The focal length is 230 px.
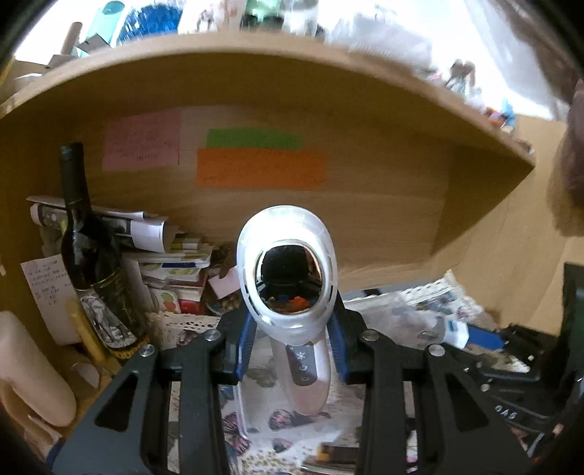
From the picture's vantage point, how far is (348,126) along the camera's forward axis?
33.3 cm

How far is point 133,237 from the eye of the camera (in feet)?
0.687

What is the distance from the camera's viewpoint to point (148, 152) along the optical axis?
27.8 cm

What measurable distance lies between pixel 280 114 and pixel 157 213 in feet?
0.824

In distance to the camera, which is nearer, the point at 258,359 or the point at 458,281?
the point at 258,359

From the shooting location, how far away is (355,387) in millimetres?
240

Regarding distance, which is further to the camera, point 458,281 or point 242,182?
point 458,281

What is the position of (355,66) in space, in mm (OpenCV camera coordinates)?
(40, -107, 108)

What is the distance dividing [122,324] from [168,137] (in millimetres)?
264

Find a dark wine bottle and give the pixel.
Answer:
(88, 256)

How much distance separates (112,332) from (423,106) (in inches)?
15.26

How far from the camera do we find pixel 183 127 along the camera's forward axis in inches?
10.96

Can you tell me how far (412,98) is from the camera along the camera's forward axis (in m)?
0.140

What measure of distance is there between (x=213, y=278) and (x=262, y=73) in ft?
0.872

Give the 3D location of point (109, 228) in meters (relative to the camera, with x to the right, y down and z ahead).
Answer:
(-0.191, -0.008, 0.177)

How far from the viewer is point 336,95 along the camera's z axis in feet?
0.623

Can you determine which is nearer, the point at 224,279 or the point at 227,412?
the point at 227,412

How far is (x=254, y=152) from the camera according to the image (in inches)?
12.65
